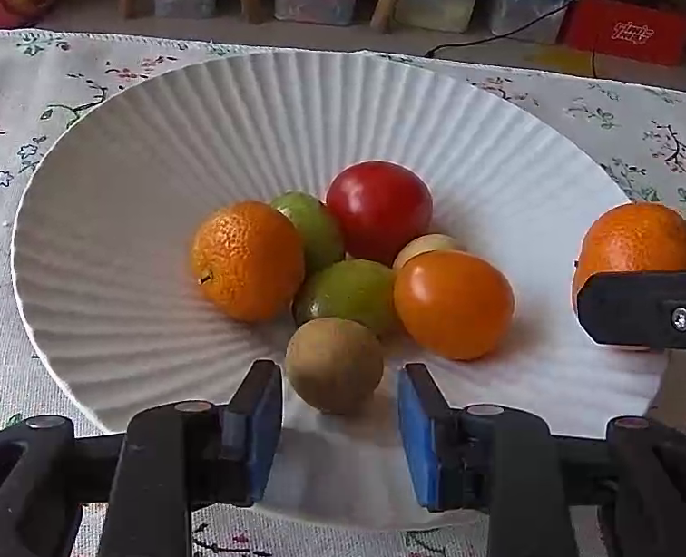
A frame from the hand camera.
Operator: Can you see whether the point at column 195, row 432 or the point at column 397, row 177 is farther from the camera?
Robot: The point at column 397, row 177
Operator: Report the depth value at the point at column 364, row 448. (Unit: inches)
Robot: 6.1 inches
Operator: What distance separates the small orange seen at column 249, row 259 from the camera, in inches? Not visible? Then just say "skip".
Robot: 7.6 inches
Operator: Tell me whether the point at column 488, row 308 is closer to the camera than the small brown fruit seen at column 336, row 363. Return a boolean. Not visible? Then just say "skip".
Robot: False
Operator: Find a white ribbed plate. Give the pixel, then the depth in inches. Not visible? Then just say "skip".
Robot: column 105, row 239, 8.0 inches
